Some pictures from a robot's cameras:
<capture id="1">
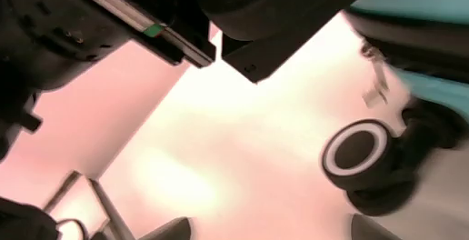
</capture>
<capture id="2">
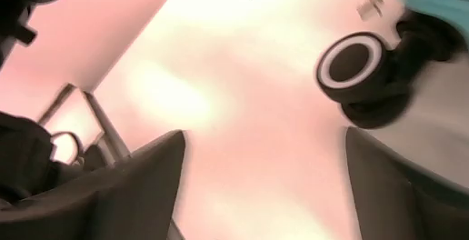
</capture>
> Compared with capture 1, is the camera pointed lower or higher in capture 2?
lower
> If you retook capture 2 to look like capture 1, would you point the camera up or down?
up
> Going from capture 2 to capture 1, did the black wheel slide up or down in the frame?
down
